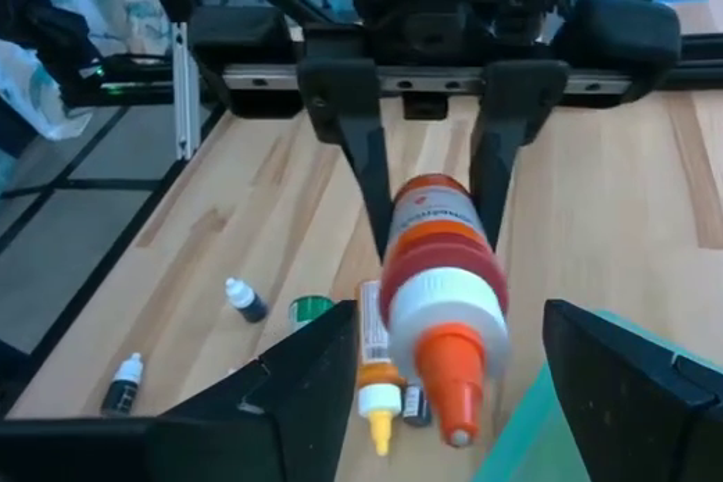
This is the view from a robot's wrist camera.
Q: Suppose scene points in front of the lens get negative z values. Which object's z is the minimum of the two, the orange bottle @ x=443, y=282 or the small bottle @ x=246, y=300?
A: The small bottle
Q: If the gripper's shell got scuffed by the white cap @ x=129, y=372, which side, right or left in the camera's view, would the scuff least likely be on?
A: Right
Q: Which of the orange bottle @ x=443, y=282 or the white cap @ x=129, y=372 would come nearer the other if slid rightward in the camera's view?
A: The white cap
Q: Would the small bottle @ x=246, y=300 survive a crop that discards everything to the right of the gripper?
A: Yes
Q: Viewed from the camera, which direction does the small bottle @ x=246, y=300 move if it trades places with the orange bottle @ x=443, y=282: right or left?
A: Right
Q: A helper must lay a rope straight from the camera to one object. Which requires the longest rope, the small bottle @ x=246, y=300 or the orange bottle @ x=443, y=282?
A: The small bottle
